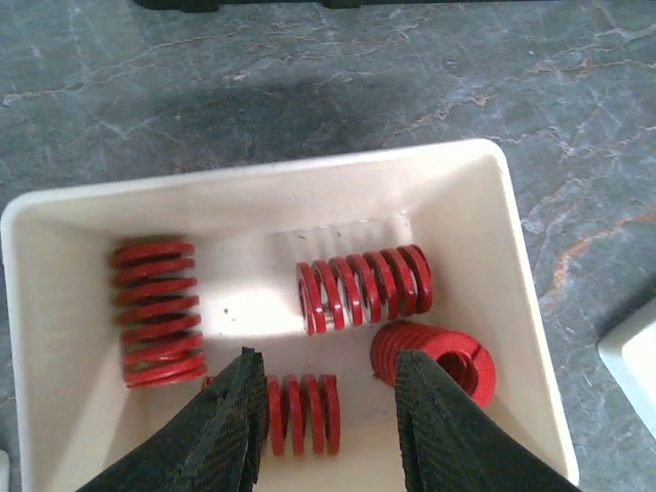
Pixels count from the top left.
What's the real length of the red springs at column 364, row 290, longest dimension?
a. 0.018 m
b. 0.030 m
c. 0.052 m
c
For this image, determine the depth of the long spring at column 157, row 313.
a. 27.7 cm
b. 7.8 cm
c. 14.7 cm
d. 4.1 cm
c
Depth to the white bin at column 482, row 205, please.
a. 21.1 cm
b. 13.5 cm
b
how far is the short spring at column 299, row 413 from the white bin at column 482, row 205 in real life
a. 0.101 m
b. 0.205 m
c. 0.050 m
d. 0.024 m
a
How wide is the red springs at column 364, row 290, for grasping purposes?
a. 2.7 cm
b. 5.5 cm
a
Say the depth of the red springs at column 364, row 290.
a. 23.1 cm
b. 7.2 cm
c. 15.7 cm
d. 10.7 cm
c
